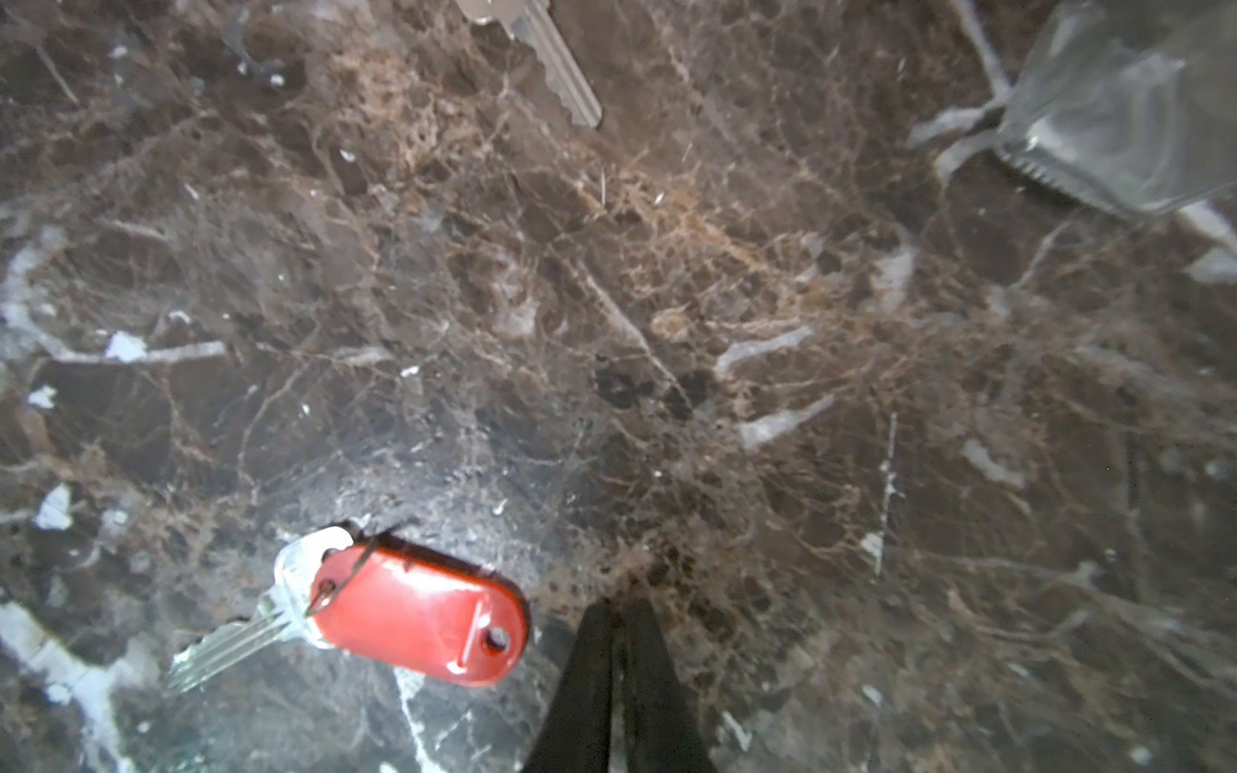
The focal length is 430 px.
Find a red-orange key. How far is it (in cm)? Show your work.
Location: (431, 618)
Endpoints: (314, 579), (525, 642)
Size in pixels = √((525 − 314)² + (642 − 579)²) = 220 px
Actual size ≈ 5.0 cm
Depth = focal length × actual size ÷ size in pixels = 430 × 5.0 ÷ 220 = 9.8 cm
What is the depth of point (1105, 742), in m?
0.098
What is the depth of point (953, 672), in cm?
9.9
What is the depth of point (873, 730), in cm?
9.8
